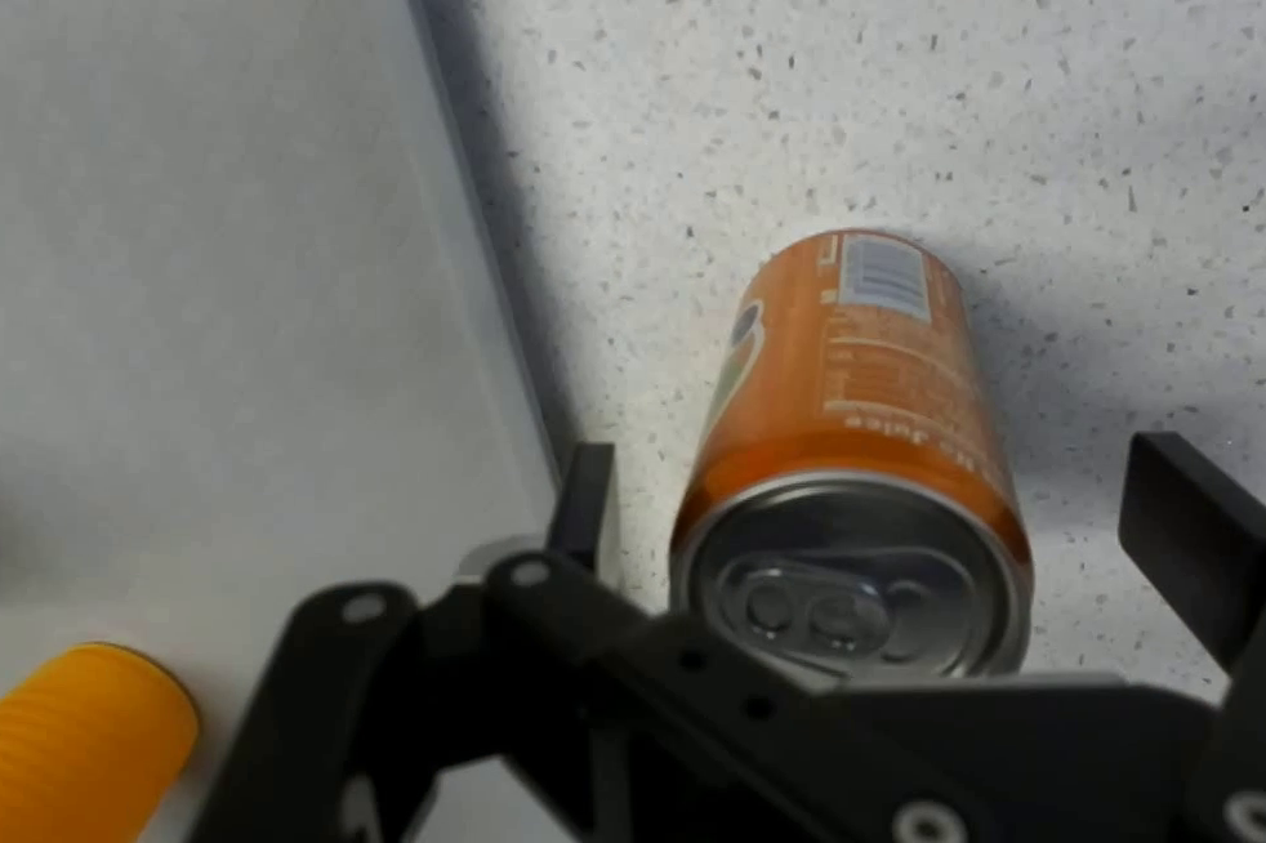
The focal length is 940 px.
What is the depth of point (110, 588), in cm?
31.3
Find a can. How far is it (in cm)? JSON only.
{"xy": [848, 548], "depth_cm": 13.8}
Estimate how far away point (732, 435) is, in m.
0.15
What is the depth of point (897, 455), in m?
0.13
